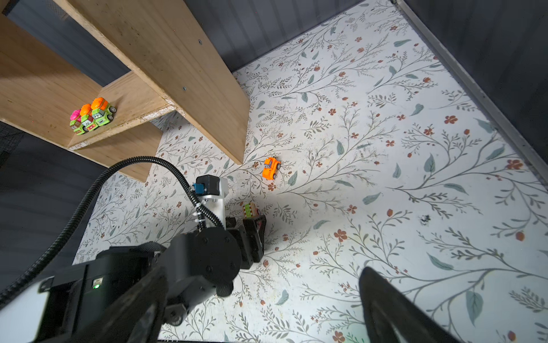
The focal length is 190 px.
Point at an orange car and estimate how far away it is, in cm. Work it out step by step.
Pixel: (273, 165)
Edge pixels: (266, 178), (275, 158)
Span in the image = sqrt((275 - 266)**2 + (178 - 158)**2) = 22 px
True span ~ 4.6 cm
Distance = focal length * true span / span in the image = 190 * 4.6 / 22 = 39.7 cm
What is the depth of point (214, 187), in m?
0.305
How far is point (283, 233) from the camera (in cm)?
36.6
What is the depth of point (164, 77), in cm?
30.5
